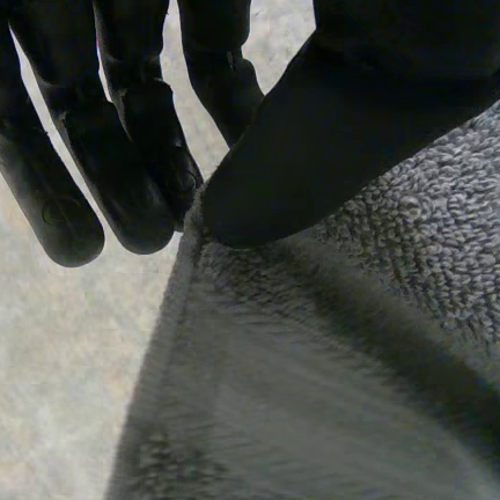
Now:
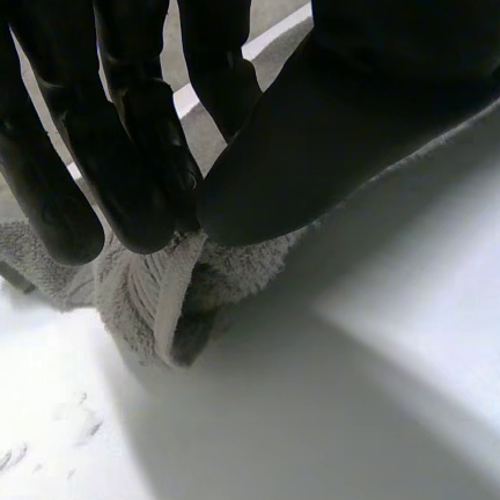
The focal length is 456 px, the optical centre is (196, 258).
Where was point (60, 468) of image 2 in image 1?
out of view
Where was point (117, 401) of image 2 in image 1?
out of view
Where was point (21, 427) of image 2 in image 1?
out of view
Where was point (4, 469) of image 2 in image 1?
out of view
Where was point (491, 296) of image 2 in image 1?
out of view
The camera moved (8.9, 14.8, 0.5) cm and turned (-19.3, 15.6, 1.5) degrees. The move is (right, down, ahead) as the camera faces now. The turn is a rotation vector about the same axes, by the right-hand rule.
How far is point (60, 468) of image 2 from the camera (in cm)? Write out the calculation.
Same point in image 1: out of view, so can't triangulate
Depth by eye ≈ 18.0 cm
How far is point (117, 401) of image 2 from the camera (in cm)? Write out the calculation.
Same point in image 1: out of view, so can't triangulate
Depth by eye ≈ 19.4 cm
